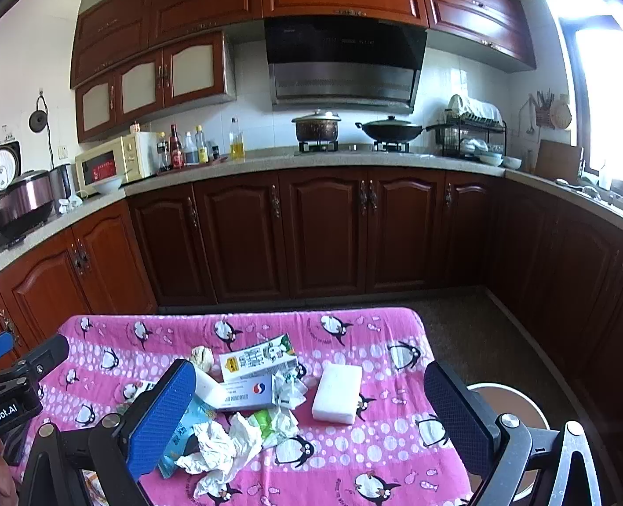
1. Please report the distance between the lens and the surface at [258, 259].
1.33 meters
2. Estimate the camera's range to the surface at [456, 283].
1.47 meters
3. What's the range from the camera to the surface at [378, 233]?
1.31 meters
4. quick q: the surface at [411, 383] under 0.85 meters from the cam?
Yes
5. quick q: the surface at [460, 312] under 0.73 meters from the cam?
No
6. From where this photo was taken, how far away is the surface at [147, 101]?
1.20 meters
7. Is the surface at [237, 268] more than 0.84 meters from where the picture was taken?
Yes
